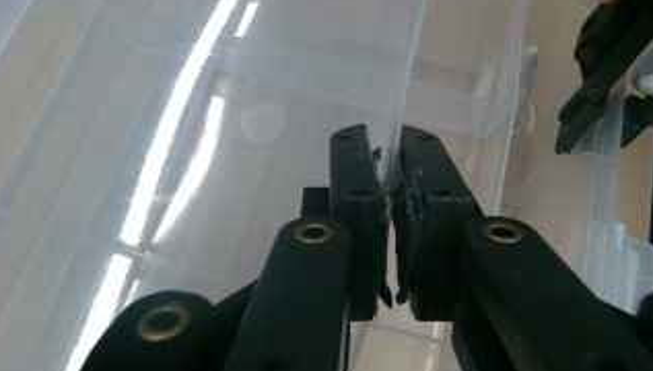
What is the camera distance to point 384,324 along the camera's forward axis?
11.05 inches

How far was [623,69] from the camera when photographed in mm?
191

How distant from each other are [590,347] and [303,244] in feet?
0.141

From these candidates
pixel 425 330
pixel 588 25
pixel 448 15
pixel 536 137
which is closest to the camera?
pixel 588 25

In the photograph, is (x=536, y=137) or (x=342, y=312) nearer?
(x=342, y=312)

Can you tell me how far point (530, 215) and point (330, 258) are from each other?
264mm

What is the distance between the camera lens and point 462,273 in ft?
0.270

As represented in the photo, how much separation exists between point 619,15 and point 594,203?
8.3cm

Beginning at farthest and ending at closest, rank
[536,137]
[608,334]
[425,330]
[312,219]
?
[536,137], [425,330], [312,219], [608,334]

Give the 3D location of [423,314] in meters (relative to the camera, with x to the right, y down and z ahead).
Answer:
(0.019, 0.026, 0.089)

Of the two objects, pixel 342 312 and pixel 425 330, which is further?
pixel 425 330

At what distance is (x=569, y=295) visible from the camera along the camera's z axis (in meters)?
0.060

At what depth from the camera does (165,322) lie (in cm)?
6.4

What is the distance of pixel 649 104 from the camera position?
205 mm

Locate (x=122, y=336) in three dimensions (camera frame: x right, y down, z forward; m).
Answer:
(-0.026, 0.019, 0.059)

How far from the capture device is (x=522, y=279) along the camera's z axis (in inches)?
2.51

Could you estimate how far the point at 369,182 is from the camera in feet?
0.300

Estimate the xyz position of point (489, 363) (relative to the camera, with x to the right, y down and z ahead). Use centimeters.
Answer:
(2.7, 2.9, 7.2)

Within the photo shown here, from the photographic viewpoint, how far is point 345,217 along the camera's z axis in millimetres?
86

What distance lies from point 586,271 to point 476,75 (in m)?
0.172

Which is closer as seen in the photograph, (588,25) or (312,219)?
(312,219)

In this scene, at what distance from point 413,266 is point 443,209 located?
1.5cm

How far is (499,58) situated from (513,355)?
0.308 meters
